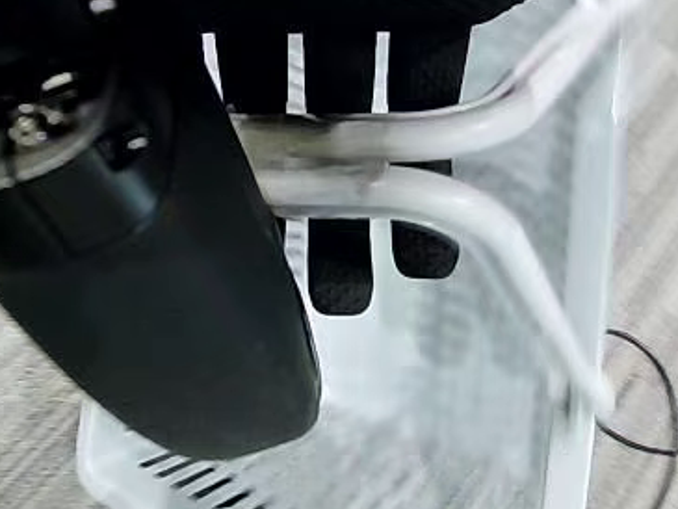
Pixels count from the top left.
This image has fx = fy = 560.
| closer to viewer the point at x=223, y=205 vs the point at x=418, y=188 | point at x=223, y=205 |
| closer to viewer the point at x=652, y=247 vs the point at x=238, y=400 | point at x=238, y=400 |
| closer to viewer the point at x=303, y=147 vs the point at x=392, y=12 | point at x=392, y=12 |
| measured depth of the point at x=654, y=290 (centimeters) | 75.5 |
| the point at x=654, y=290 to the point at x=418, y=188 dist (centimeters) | 75.8 |
